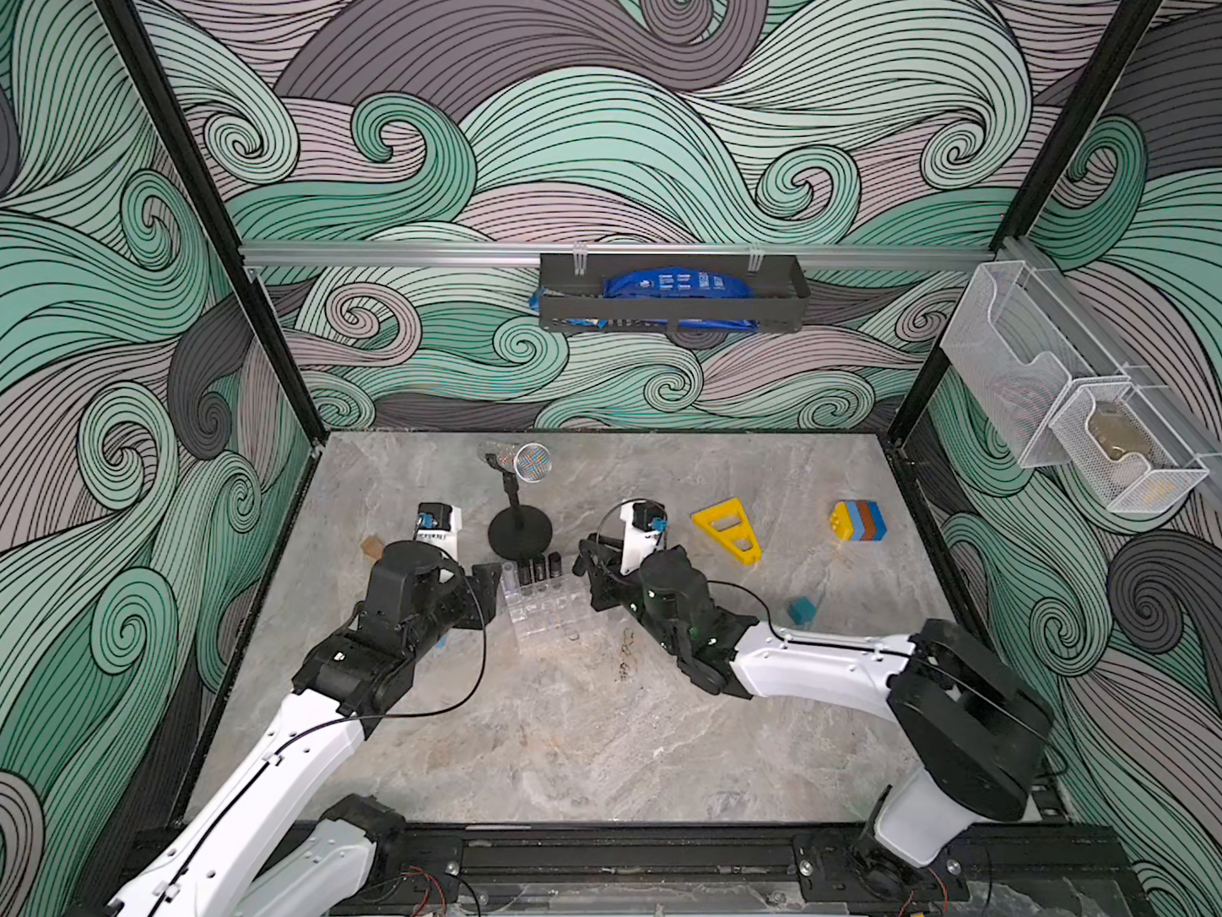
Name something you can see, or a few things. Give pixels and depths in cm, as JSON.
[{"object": "multicolour block stack", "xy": [848, 519], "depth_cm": 106.5}, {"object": "blue item in tray", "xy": [662, 283], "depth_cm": 94.5}, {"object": "black base rail", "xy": [428, 859], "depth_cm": 73.6}]
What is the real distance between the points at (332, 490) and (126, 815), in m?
0.560
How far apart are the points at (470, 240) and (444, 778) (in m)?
0.791
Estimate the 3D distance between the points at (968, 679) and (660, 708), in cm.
45.9
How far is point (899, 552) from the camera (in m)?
1.055
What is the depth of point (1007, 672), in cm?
48.3
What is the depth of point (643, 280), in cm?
95.3
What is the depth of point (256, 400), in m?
1.059
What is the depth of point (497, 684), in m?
0.906
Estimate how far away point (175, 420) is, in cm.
85.5
